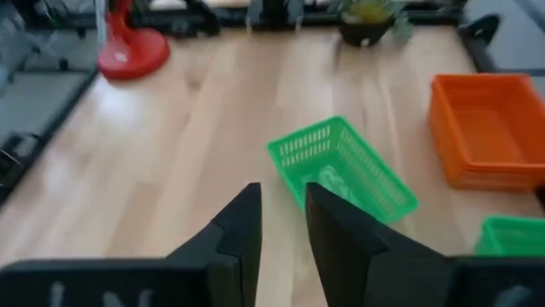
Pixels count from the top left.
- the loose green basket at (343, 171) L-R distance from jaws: 10.7 cm to the right
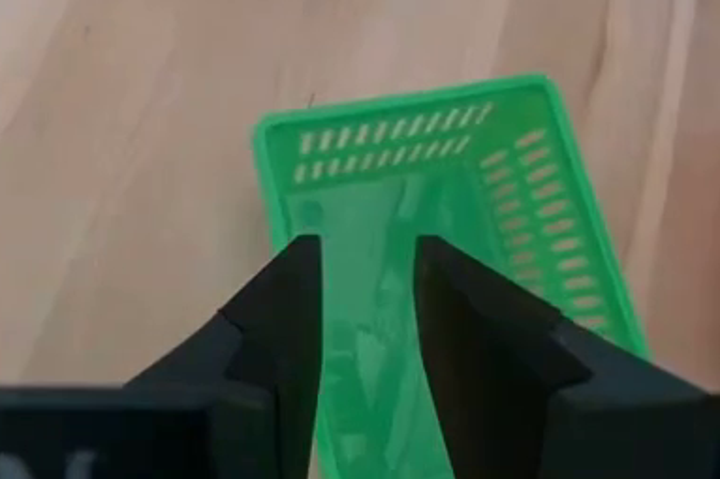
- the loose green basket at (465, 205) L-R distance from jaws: 6.0 cm to the right
